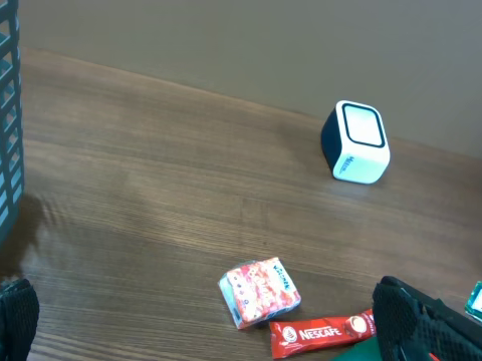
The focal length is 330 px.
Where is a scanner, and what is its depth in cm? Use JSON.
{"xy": [356, 143], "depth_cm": 52.1}
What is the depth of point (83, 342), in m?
0.29
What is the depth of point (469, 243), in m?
0.51
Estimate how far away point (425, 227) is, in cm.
51.4
